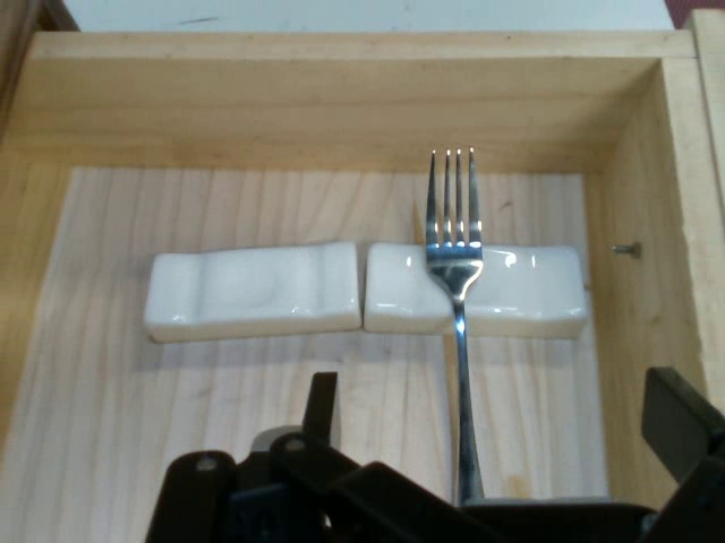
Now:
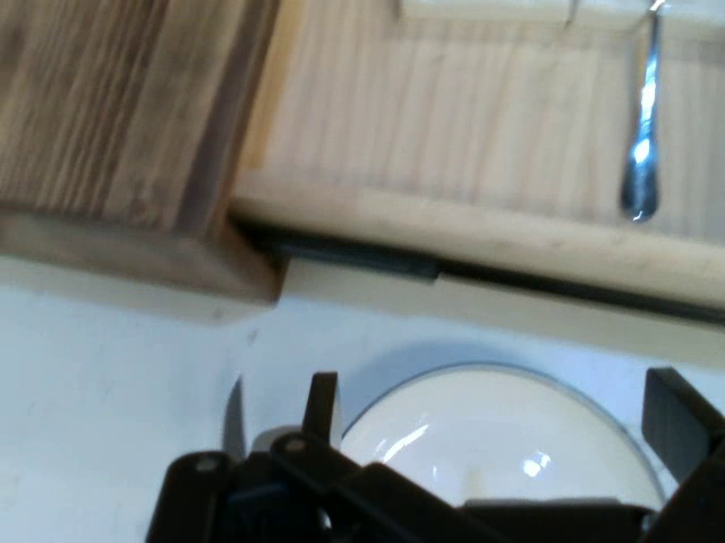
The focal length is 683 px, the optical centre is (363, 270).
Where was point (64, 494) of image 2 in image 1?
out of view
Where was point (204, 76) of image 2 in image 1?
out of view
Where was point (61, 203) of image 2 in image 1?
out of view
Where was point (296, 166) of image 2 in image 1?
out of view
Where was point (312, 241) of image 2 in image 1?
out of view
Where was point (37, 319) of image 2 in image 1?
out of view
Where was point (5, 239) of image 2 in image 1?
out of view
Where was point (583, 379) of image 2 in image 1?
out of view
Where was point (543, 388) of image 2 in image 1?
out of view
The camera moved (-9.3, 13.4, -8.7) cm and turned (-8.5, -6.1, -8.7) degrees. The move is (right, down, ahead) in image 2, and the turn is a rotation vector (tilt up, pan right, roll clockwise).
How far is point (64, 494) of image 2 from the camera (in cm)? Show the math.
Same point in image 1: out of view, so can't triangulate
Depth by eye ≈ 40.8 cm
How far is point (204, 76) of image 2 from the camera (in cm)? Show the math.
Same point in image 1: out of view, so can't triangulate
Depth by eye ≈ 32.0 cm
